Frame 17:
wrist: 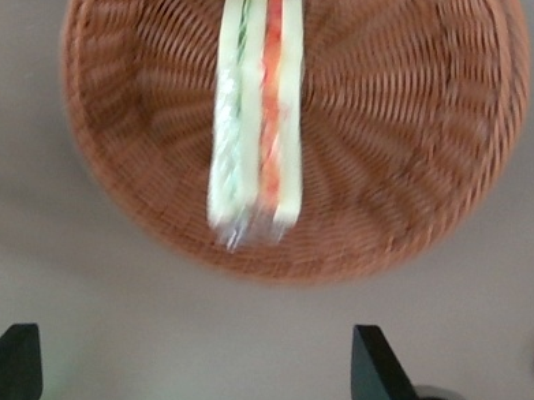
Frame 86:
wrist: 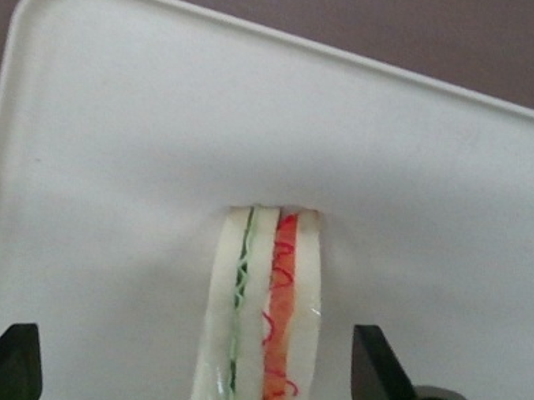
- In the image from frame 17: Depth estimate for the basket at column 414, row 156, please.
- 15.5 inches
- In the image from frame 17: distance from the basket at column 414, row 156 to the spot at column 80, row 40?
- 9.7 inches
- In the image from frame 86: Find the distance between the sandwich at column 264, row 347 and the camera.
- 8.1 inches
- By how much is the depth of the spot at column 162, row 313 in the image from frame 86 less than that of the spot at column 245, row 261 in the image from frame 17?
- 5.0 inches
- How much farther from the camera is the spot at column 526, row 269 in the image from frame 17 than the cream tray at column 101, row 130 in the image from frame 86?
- 7.3 inches
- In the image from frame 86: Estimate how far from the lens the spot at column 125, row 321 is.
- 11.4 inches
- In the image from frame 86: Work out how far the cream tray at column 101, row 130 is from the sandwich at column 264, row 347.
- 5.3 inches
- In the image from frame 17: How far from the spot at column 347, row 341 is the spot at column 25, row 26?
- 15.3 inches
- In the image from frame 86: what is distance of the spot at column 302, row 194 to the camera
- 10.6 inches
